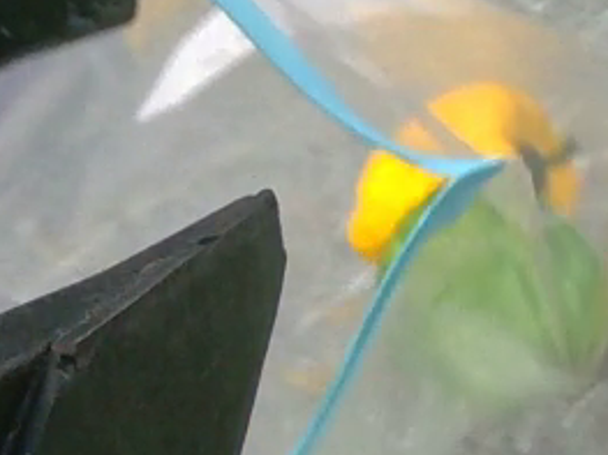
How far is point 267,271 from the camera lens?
151 mm

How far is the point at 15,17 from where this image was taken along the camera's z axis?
0.226 meters

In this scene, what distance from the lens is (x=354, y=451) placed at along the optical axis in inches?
19.87

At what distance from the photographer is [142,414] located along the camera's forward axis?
112 millimetres

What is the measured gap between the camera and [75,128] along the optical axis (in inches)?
27.97

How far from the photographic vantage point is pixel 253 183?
614mm

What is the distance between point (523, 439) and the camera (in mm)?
465

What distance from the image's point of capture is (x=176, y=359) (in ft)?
0.394

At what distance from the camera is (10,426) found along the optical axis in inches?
3.50
